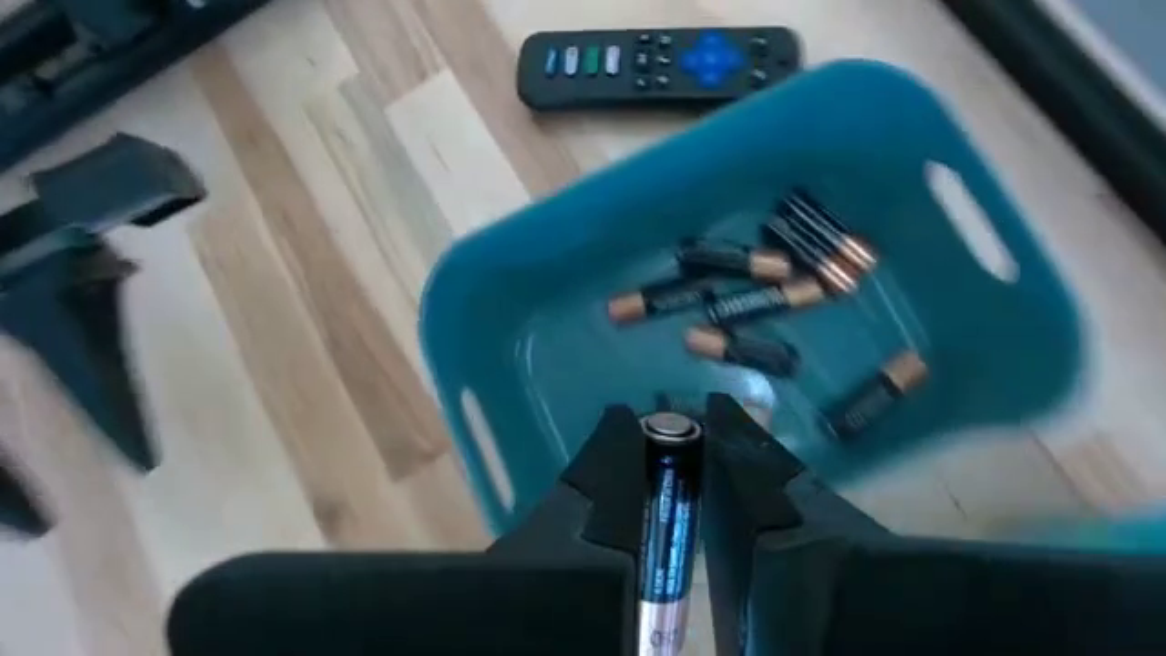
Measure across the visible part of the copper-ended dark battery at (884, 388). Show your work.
True span ≈ 4.9 cm
Opposite edges: (830, 432), (920, 361)
Apparent span = √((920 − 830)² + (432 − 361)²) = 115 px
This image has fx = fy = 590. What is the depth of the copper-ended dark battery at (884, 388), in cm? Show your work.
Depth = focal length × true span / apparent span = 590 × 4.9 / 115 = 25.1 cm
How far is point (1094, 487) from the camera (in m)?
0.242
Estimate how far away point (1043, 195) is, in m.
0.267
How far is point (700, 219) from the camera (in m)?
0.268
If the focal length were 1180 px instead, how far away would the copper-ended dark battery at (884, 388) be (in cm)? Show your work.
Depth = focal length × true span / apparent span = 1180 × 4.9 / 115 = 50.3 cm
